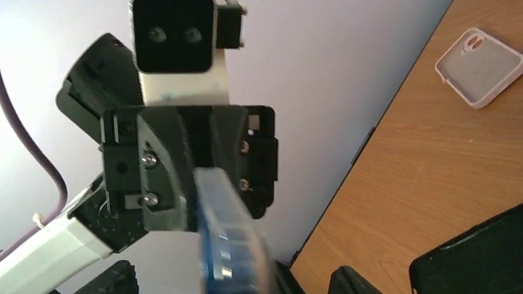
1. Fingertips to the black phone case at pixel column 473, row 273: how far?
354 millimeters.
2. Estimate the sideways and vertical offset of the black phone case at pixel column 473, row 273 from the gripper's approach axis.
Right by 234 millimeters / down by 190 millimeters.
